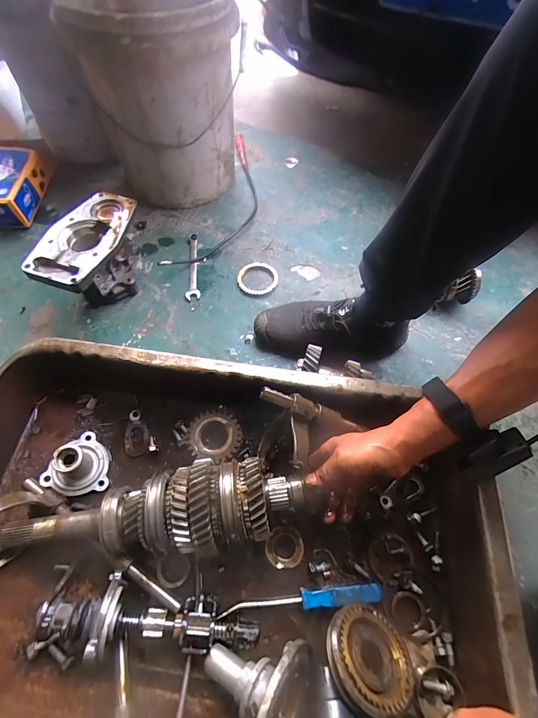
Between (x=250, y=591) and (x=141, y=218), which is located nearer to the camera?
(x=250, y=591)

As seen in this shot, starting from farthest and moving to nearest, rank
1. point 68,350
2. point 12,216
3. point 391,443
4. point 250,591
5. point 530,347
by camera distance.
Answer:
point 12,216 > point 68,350 > point 250,591 > point 391,443 > point 530,347

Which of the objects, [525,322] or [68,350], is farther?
[68,350]

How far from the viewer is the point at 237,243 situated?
69.0 cm

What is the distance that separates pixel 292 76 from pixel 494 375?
136.9 cm

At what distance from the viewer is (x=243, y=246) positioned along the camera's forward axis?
68.8 centimetres

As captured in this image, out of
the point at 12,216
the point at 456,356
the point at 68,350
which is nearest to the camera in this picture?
the point at 68,350

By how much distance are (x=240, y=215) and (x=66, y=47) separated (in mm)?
370

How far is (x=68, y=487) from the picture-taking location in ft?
1.428

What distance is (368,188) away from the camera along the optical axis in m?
0.788

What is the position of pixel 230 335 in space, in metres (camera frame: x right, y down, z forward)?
(-0.069, -0.042, 0.590)

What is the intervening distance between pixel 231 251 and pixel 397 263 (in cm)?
39.2

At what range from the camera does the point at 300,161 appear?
0.823 meters

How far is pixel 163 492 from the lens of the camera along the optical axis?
1.270ft

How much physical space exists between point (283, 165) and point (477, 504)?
0.817 meters

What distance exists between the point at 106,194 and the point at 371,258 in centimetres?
45.9

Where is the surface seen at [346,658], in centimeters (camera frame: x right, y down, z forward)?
(7.7, 29.9, 33.1)

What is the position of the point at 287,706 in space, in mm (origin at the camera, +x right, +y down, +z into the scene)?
(19, 356, 340)

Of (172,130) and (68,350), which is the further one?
(172,130)

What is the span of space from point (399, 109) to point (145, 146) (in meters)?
0.784

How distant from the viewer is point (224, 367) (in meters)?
0.442

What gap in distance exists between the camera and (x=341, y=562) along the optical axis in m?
0.419

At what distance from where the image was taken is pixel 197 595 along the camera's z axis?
0.386 m
